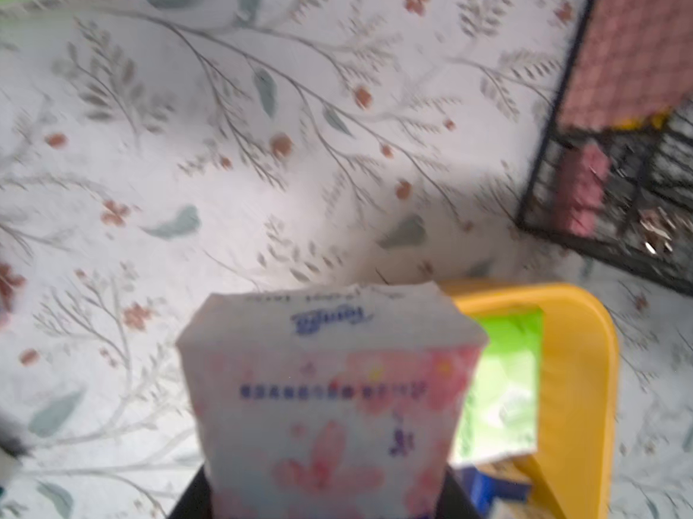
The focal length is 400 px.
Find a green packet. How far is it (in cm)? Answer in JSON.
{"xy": [502, 402], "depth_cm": 19.8}
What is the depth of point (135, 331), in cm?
20.3
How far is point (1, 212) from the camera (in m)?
0.18
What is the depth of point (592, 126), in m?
0.23
